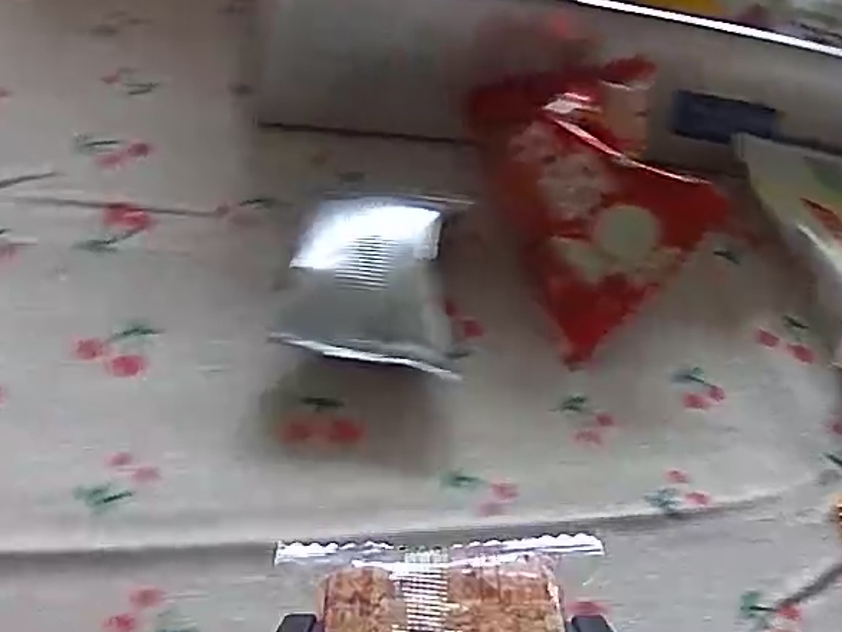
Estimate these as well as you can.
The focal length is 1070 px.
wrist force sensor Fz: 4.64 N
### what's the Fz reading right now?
Fz is reading 4.64 N.

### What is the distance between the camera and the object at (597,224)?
It's roughly 229 mm from the lens.

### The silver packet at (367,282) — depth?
Close to 209 mm.

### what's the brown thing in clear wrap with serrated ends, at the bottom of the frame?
a wrapped snack

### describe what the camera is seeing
A gripper holds a clear-wrapped brown snack over a cherry-print cloth, with a shiny silver packet, a red triangular packet and part of another packet further back.

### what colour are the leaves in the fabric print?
The leaves are green.

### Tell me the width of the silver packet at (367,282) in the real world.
Approximately 31 mm.

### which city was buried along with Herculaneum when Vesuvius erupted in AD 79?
Pompeii

